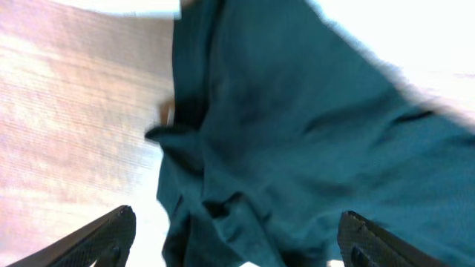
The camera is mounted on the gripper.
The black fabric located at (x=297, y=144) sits 12.9 centimetres from the gripper's fingertips.
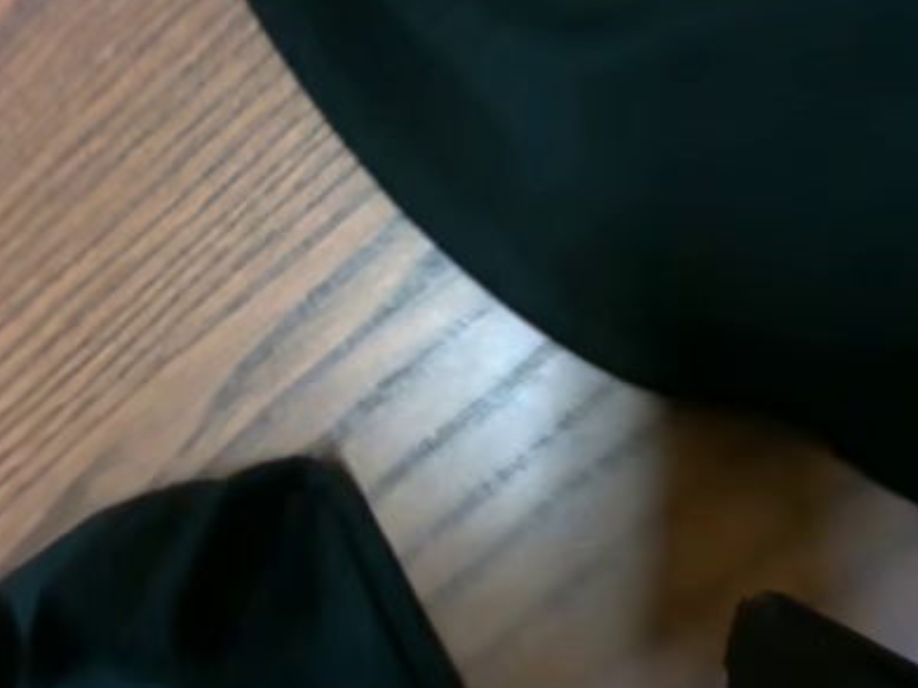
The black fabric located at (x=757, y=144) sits 8.3 centimetres from the gripper's fingertips.
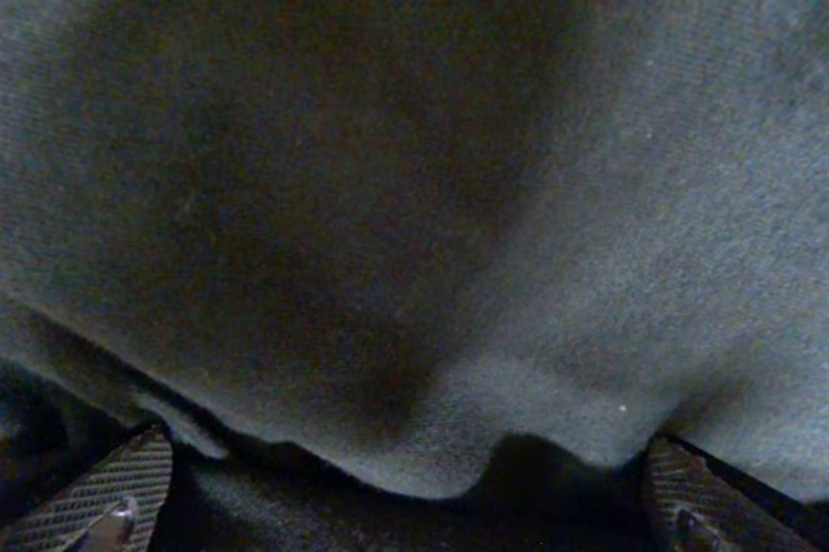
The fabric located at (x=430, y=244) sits 4.3 centimetres from the gripper's fingertips.
